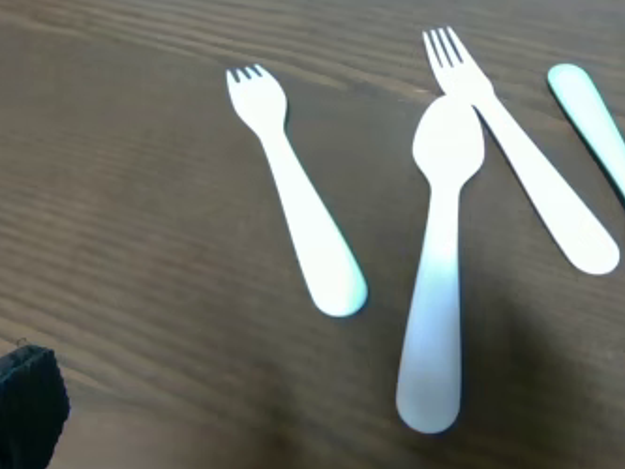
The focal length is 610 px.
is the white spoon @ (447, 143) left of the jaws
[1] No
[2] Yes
1
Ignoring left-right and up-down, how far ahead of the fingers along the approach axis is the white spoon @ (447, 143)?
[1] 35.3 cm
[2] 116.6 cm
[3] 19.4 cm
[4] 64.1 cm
3
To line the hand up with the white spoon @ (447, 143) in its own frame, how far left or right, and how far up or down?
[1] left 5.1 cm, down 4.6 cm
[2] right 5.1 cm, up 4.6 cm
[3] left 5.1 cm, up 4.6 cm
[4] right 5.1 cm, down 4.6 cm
4
